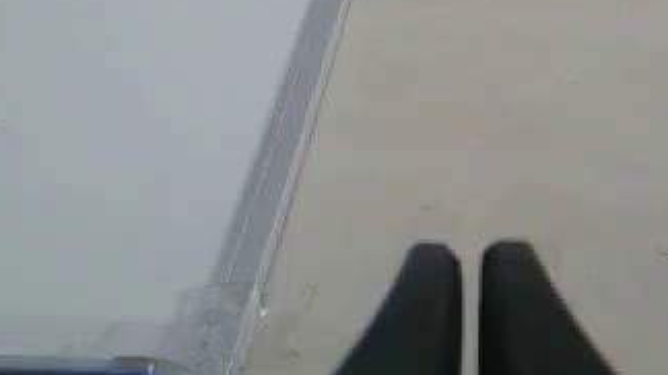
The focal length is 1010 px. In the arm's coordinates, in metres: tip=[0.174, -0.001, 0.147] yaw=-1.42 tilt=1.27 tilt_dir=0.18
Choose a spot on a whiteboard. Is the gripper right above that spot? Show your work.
Whiteboard: at (31, 126)
Where the gripper would land: below the image
Gap right in the image ≈ -0.191 m
Gap up in the image ≈ 0.232 m
Image right, in the arm's axes = (cos(yaw), sin(yaw)) = (cos(-1.42), sin(-1.42)) = (0.150, -0.989)
Image up, in the arm's axes = (-sin(yaw), cos(yaw)) = (0.989, 0.150)
Move = gap right × image right + gap up × image up = -0.191 × (0.150, -0.989) + 0.232 × (0.989, 0.150) = (0.201, 0.224) m
New position = tip + move = (0.174, -0.001) + (0.201, 0.224) = (0.375, 0.223) m
Length of the move = √(0.201² + 0.224²) = 0.301 m
Lined up (within 0.02 m)? 0.301 ≥ 0.02, so no
